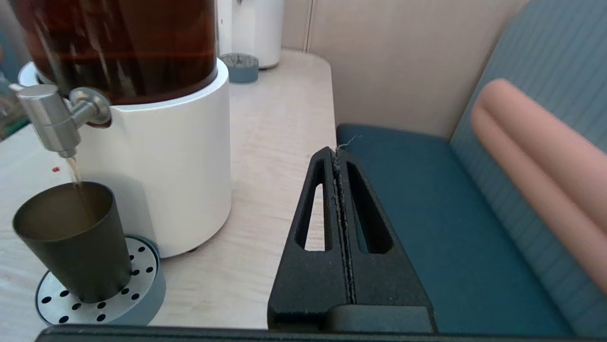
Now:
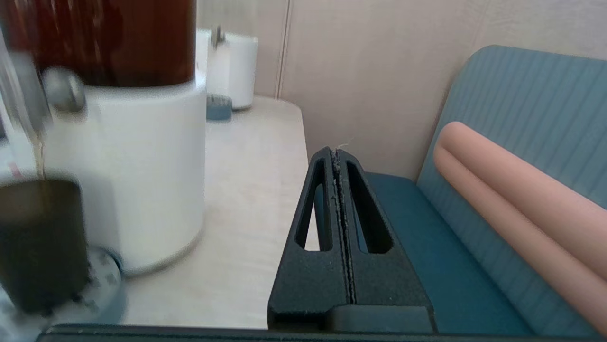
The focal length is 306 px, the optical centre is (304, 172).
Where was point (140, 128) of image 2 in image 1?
[164, 133]
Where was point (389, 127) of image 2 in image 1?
[425, 82]
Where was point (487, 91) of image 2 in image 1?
[543, 45]
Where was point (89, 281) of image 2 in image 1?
[132, 274]
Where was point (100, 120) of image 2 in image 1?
[125, 129]
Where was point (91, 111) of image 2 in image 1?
[116, 122]
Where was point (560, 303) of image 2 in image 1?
[590, 282]
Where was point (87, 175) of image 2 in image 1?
[118, 176]
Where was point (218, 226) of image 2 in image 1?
[246, 206]
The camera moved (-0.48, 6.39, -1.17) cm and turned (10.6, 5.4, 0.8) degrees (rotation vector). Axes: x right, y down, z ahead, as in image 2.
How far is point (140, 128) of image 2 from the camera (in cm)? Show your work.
Match in image 1: (164, 133)
Lens distortion: small
Without the rotation = (164, 133) rotated by (-10.6, -5.4, -0.8) degrees = (128, 192)
Parallax in y = 192 - 128 = 64 px
Pixels from centre = 192 - 172 = 20 px
Depth = (focal length * move down - pixels from centre * move ahead) / parallax = (306 * 6.39 - 20 * (-1.17)) / 64 = (1955.34 - (-23.4)) / 64 = 1978.74 / 64 = 30.9 cm
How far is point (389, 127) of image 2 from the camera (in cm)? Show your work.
Match in image 1: (425, 82)
Lens distortion: small
Without the rotation = (425, 82) rotated by (-10.6, -5.4, -0.8) degrees = (388, 141)
Parallax in y = 141 - 127 = 14 px
Pixels from centre = 141 - 172 = -31 px
Depth = (focal length * move down - pixels from centre * move ahead) / parallax = (306 * 6.39 - (-31) * (-1.17)) / 14 = (1955.34 - 36.27) / 14 = 1919.07 / 14 = 137.1 cm
